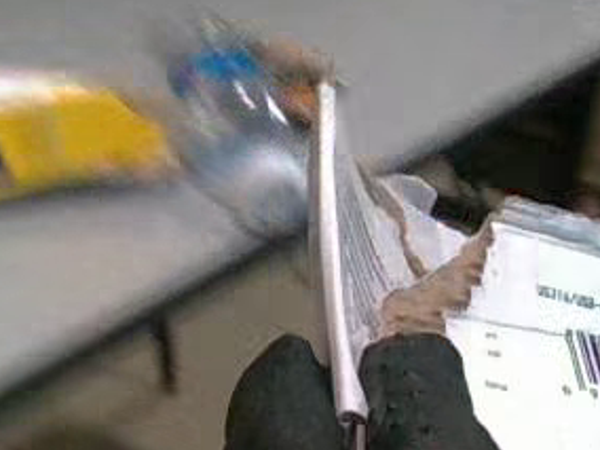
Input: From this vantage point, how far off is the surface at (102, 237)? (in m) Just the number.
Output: 0.335
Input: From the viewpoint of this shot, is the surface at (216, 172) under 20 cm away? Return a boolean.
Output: false
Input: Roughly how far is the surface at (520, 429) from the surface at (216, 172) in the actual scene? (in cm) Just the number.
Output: 23.8
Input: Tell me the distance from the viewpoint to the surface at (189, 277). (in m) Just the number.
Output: 0.320
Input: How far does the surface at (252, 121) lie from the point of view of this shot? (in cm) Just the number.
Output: 36.4
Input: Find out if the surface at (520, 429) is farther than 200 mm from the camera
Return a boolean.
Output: false
